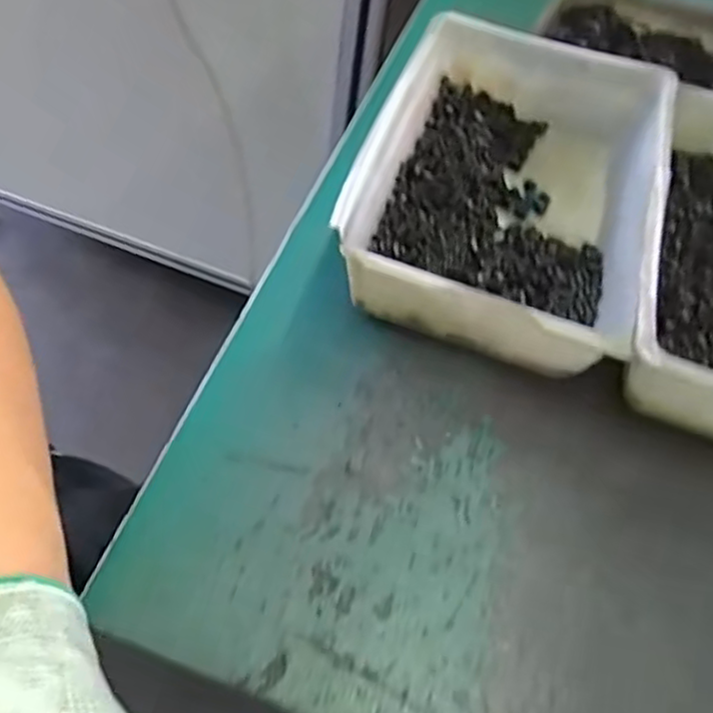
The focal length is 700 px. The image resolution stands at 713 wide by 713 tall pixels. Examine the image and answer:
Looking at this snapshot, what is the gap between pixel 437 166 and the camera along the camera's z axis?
37.7cm

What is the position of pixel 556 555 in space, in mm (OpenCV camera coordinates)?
(81, 80, 283)

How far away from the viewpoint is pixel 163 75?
2.850 feet

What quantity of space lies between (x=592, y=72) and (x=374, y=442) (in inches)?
9.69

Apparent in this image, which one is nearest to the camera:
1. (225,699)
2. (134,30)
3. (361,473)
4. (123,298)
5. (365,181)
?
(225,699)

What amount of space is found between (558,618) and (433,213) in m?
0.196

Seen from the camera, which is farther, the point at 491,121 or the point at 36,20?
the point at 36,20

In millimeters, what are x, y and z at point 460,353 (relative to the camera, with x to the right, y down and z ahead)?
(50, -2, 333)

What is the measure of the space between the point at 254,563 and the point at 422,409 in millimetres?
100

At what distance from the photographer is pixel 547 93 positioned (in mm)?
404

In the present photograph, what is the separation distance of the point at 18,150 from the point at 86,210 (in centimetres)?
12.7

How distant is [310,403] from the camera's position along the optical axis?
31.3cm

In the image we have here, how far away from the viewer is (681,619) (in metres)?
0.279

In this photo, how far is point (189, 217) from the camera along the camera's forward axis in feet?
3.469

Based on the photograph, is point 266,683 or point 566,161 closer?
point 266,683

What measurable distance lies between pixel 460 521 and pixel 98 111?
0.888 meters

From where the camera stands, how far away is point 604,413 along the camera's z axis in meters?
0.316

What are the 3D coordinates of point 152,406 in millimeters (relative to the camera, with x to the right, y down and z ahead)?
(-388, 95, 1332)

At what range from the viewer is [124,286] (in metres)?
1.256

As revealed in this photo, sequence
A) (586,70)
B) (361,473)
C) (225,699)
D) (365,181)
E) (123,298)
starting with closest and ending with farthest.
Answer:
1. (225,699)
2. (361,473)
3. (365,181)
4. (586,70)
5. (123,298)

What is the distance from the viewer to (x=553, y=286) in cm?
33.9

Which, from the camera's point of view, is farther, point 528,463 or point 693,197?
point 693,197
